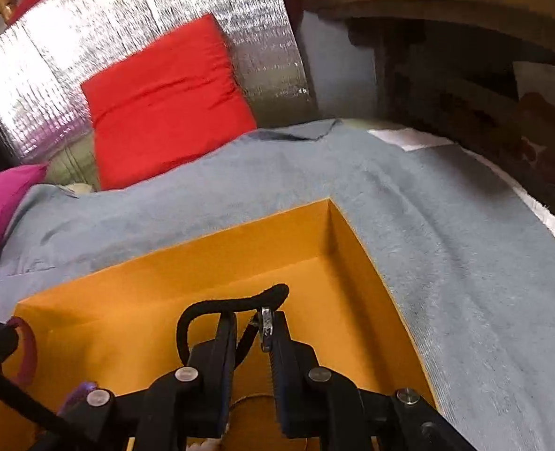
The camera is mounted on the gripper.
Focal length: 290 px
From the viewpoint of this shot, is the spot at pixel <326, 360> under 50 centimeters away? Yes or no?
Yes
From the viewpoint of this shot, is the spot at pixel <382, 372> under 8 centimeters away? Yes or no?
No
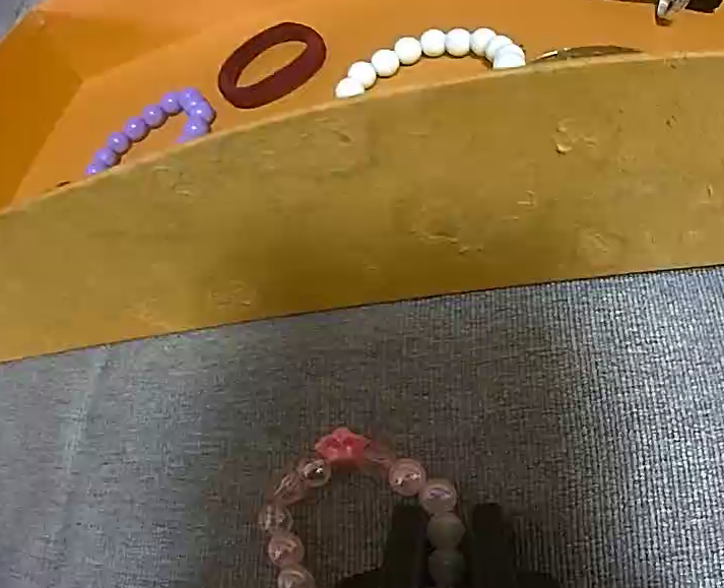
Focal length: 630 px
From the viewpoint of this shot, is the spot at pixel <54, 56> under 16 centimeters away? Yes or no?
No
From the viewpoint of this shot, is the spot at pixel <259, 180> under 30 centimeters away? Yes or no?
Yes
